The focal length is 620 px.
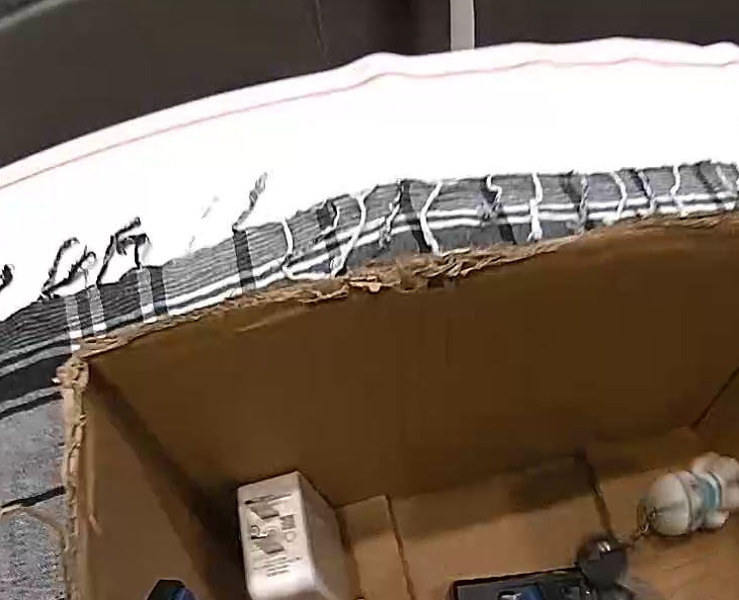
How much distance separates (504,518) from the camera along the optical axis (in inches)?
9.73

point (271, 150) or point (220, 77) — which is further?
point (220, 77)

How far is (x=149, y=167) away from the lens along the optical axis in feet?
1.429

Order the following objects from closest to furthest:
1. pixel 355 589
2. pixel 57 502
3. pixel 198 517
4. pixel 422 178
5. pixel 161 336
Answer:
pixel 161 336
pixel 198 517
pixel 355 589
pixel 57 502
pixel 422 178

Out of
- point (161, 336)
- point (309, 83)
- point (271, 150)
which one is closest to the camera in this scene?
point (161, 336)

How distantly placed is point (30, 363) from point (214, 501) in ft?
0.622

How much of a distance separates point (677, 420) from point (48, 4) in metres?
0.548

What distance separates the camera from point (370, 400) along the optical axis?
0.185 m

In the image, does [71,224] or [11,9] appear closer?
[71,224]

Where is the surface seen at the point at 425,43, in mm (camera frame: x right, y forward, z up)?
(129, 1366, 607)

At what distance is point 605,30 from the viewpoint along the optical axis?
548mm

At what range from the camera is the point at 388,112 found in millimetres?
447

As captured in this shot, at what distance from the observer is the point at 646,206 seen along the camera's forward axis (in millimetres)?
371

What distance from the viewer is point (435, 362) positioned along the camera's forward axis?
0.575 feet

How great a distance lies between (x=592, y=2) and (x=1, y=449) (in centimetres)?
61.3

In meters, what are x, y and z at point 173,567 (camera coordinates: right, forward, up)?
(-0.055, 0.156, -0.073)

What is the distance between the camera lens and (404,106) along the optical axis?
0.452 meters

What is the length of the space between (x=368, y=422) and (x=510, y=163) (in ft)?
0.862

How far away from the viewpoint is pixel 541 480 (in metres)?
0.256

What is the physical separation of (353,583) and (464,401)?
0.304ft

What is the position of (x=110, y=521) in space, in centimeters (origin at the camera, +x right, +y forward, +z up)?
(-5.9, 12.6, -4.8)

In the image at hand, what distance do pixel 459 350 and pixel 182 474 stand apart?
9.7 centimetres

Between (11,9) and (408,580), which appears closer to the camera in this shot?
(408,580)
